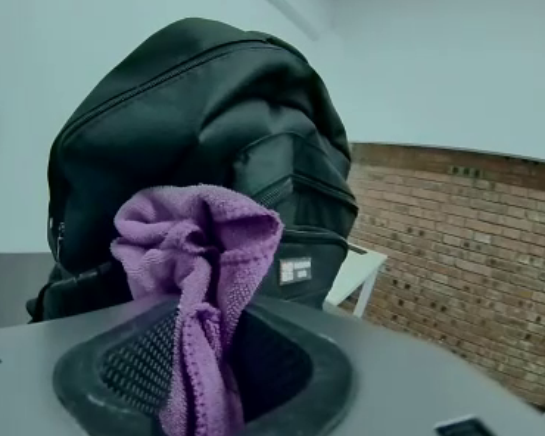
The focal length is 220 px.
[INFO] real distance the backpack near x=205, y=146 to the spot at pixel x=368, y=41: 1.8m
[INFO] the spot at pixel x=401, y=237 to the backpack near x=205, y=146 depth separation: 1.3m
[INFO] front-most of the cloth near x=195, y=290, the spot at pixel x=301, y=201: The cloth near x=195, y=290
[INFO] est. distance the cloth near x=195, y=290 to the spot at pixel x=392, y=313: 1.7m
[INFO] depth reading for the spot at pixel x=361, y=80: 1.4m
[INFO] depth reading for the spot at pixel x=392, y=313: 1.5m
